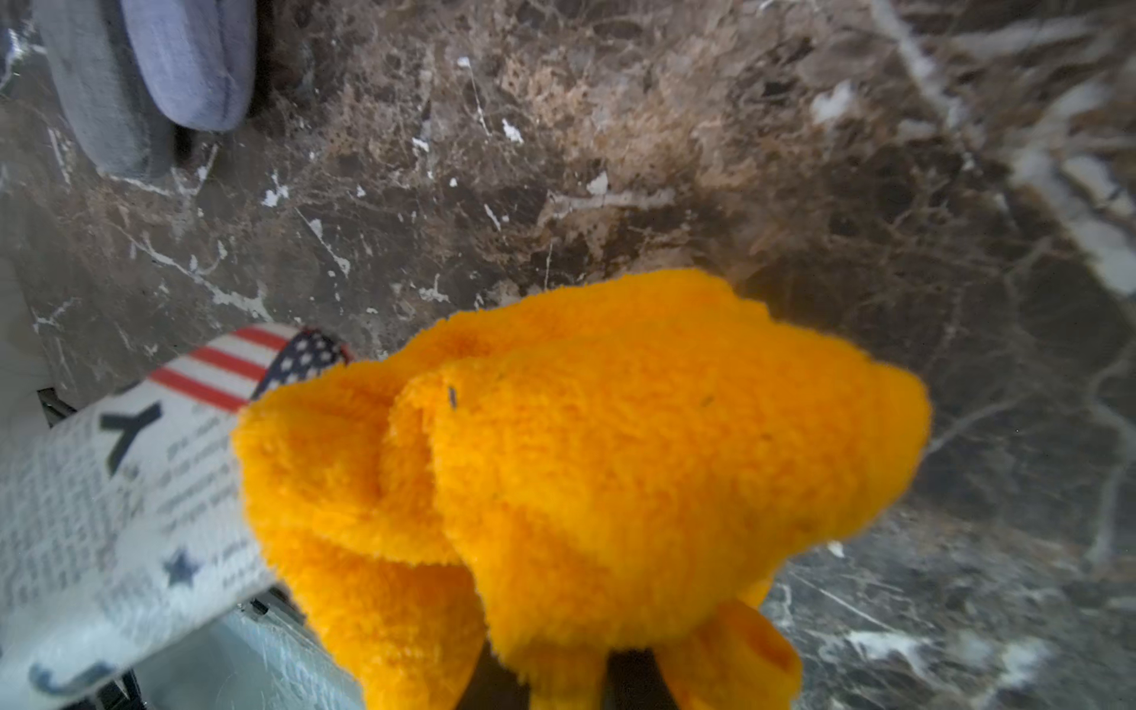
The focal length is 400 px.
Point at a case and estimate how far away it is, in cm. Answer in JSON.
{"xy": [111, 491], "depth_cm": 9.3}
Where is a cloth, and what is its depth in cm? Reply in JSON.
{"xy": [614, 460], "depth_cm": 6.4}
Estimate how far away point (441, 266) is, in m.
0.16
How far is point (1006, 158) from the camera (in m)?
0.09
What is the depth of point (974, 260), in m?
0.09
